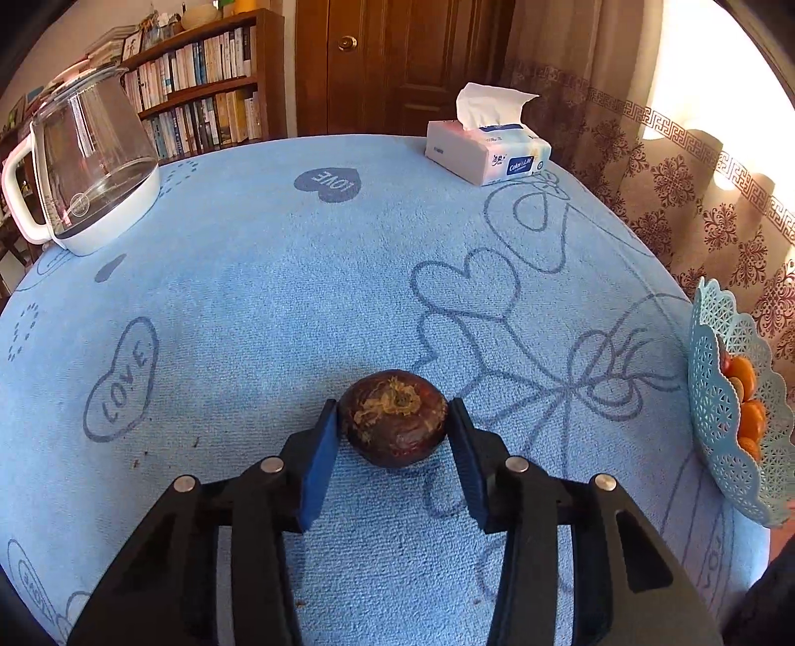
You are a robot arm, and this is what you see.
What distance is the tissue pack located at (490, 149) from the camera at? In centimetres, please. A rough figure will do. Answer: 24cm
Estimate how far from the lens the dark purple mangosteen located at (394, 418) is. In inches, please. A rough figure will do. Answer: 4in
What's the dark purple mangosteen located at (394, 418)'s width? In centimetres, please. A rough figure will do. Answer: 4cm
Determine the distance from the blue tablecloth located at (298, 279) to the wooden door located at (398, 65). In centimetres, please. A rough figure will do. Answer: 120cm
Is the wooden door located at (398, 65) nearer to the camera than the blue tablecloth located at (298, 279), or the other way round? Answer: the blue tablecloth
